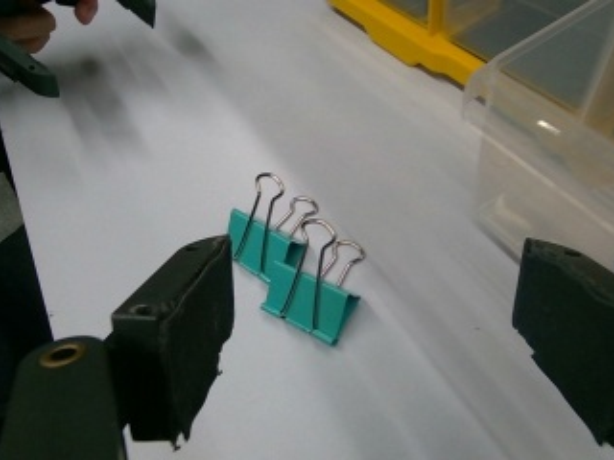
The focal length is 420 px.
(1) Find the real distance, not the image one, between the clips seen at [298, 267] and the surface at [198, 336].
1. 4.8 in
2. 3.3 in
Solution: 1
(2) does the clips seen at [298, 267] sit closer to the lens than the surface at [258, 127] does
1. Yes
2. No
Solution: 1
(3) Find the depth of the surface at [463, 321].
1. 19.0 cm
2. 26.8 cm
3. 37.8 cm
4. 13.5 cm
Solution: 1
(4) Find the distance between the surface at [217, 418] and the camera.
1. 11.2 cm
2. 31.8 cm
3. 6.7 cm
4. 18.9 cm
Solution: 4
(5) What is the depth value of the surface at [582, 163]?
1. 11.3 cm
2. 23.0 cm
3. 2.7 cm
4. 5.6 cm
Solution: 1
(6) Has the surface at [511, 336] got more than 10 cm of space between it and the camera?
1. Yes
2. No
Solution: 1
